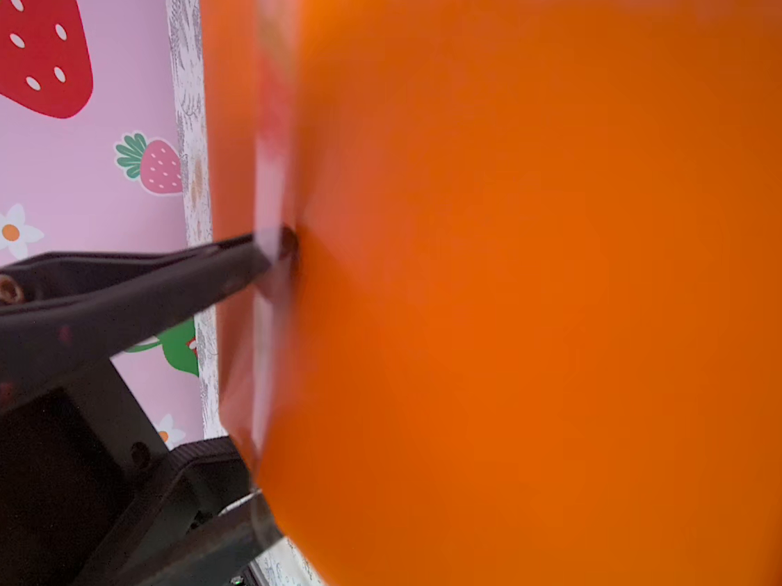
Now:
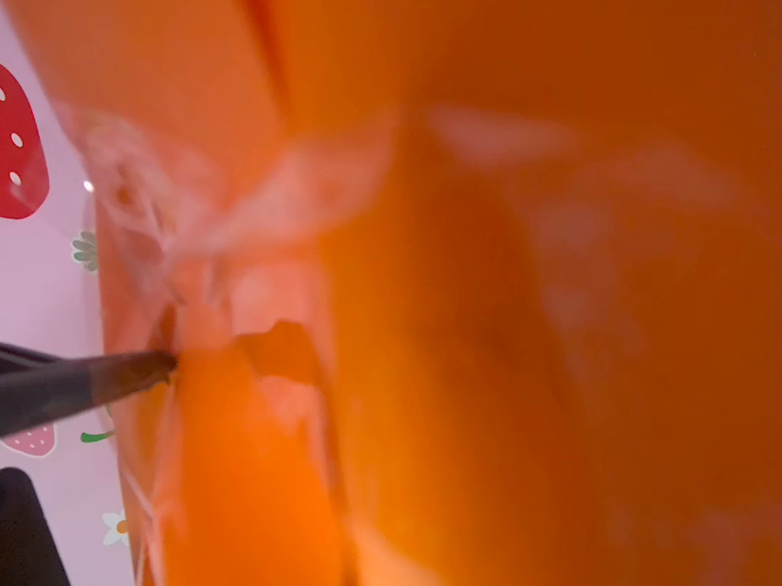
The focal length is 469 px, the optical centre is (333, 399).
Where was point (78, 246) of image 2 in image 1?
[122, 151]
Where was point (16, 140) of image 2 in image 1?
[60, 32]
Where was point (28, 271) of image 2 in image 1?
[72, 174]
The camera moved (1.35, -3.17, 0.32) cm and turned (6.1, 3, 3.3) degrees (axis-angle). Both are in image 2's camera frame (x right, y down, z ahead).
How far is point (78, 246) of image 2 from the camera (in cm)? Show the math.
Same point in image 1: (122, 151)
Lens distortion: small, but non-square pixels can throw off triangulation
Depth ≈ 63.2 cm
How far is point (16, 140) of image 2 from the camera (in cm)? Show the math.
Same point in image 1: (60, 32)
Lens distortion: small, but non-square pixels can throw off triangulation
Depth ≈ 58.9 cm
